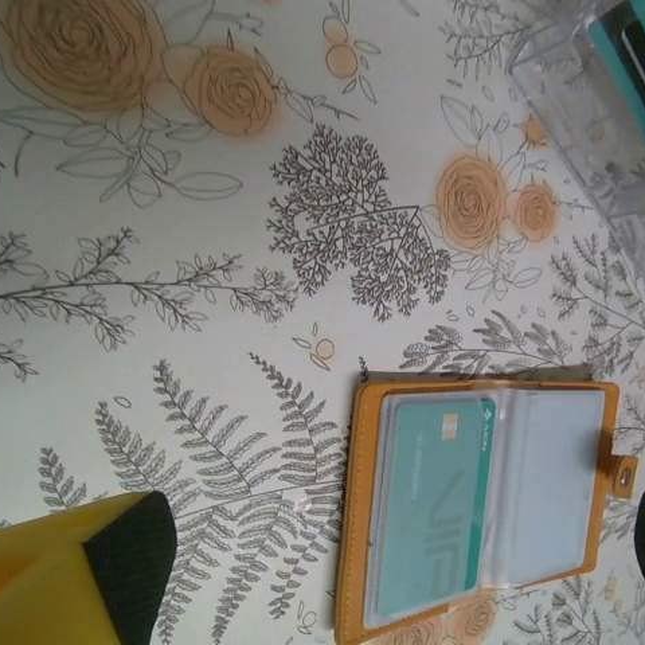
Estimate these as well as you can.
Question: what's the real distance the card holder @ (480,483) to the teal card @ (430,547)
Options: 0.008 m | 0.017 m | 0.035 m | 0.004 m
Answer: 0.035 m

Question: Tell me how long the teal card @ (430,547) is, end to end.
Options: 0.185 m | 0.088 m | 0.042 m | 0.387 m
Answer: 0.088 m

